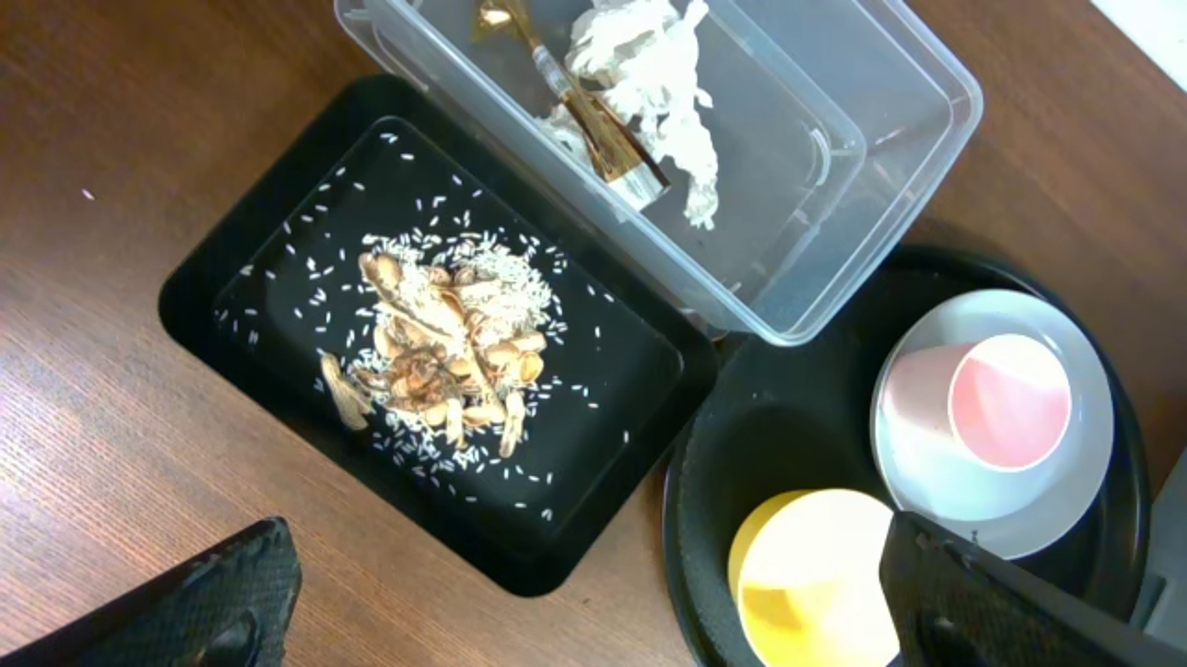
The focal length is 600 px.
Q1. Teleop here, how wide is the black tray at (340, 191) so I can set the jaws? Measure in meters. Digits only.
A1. 0.198

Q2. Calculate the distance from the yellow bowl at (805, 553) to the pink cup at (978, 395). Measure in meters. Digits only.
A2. 0.152

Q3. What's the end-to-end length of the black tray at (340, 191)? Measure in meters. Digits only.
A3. 0.279

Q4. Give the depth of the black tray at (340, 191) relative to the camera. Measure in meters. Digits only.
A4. 0.362

